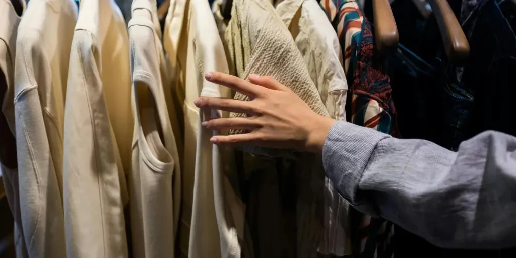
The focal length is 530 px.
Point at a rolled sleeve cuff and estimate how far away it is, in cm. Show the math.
Location: (348, 156)
Edges: (341, 194), (355, 125)
Span in the image = √((355 − 341)² + (194 − 125)²) = 70 px
True span ≈ 9.6 cm
Depth = focal length × true span ÷ span in the image = 530 × 9.6 ÷ 70 = 72.7 cm
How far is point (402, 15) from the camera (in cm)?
104.2
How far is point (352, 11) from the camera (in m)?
0.86
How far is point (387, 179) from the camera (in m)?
0.68
